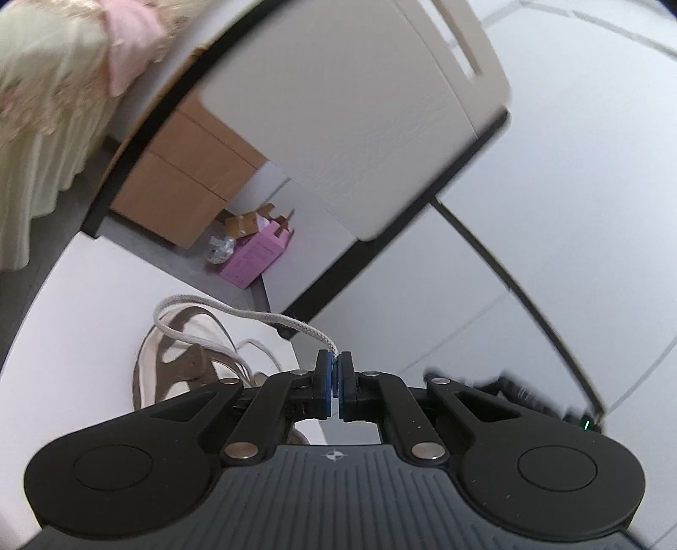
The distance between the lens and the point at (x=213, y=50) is 0.224 m.
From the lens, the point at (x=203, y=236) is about 1.209 m away.
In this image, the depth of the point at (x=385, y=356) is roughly 0.785 m.
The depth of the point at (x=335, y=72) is 0.286 m.
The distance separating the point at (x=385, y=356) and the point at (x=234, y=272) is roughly 0.703 m.
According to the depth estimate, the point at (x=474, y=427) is 0.065 m from the camera.
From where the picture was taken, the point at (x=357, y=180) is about 0.377 m away.
